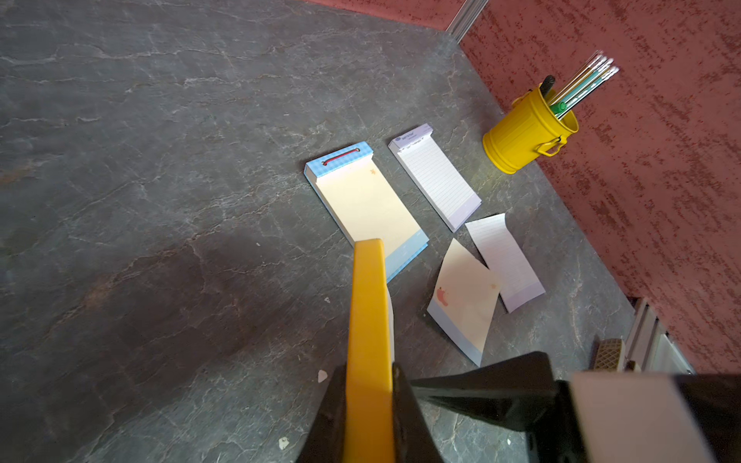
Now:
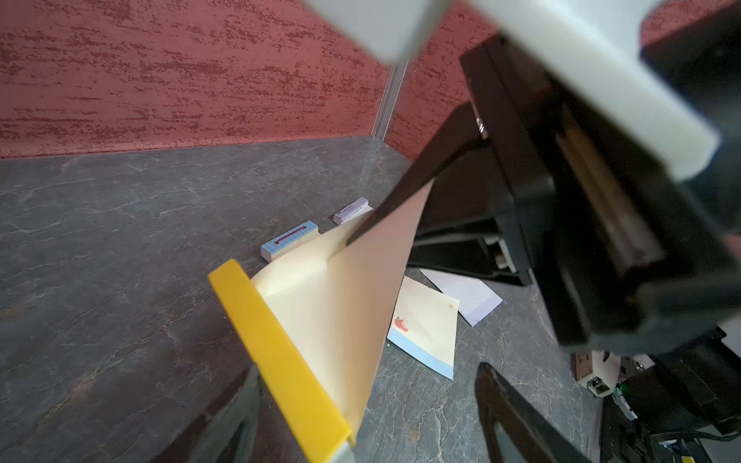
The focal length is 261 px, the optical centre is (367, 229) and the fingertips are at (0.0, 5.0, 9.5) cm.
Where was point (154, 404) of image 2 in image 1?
[178, 332]
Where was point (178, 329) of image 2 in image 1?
[205, 247]
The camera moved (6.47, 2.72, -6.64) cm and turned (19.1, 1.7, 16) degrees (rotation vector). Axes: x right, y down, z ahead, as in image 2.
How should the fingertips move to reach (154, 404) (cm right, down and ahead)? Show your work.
In image 1: (178, 332)
Lens distortion: small
Without the rotation = (178, 332) rotated by (-19.1, -1.7, -16) degrees = (172, 528)
Disparity in y = 528 - 404 = 124 px
Pixels from centre = 528 - 229 = 299 px
Depth = (focal length * move down - pixels from centre * move ahead) / disparity = (261 * 2.72 - 299 * (-6.64)) / 124 = (709.92 - (-1985.36)) / 124 = 2695.28 / 124 = 21.7 cm
Right of the camera ~ -17.8 cm
Down from the camera ~ 13.6 cm
From the fingertips = (right, down, depth) - fingertips = (-17.8, 13.6, 21.7) - (0.0, 5.0, 9.5) = (-17.8, 8.6, 12.2) cm
Would the fingertips close on that exact spot? no
